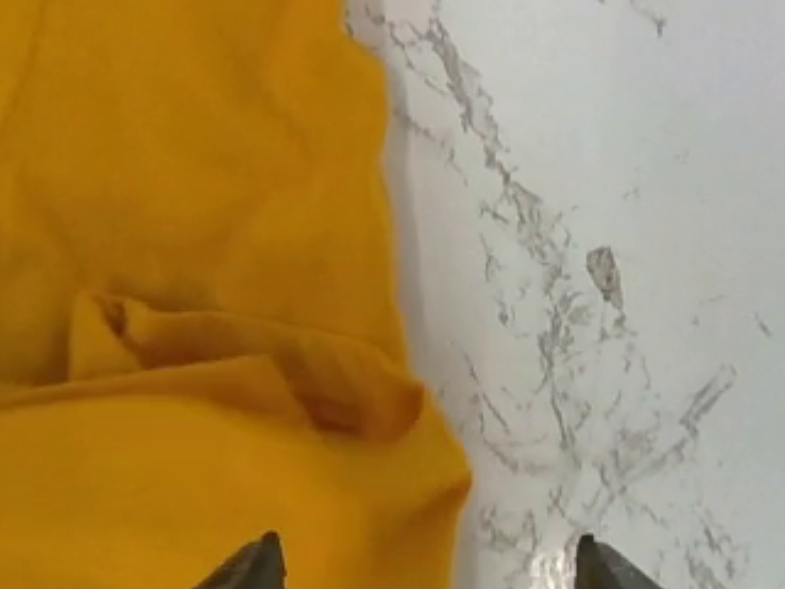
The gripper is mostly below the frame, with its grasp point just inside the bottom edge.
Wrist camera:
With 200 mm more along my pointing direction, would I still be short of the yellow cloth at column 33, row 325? Nope
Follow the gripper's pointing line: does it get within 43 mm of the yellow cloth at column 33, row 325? Nope
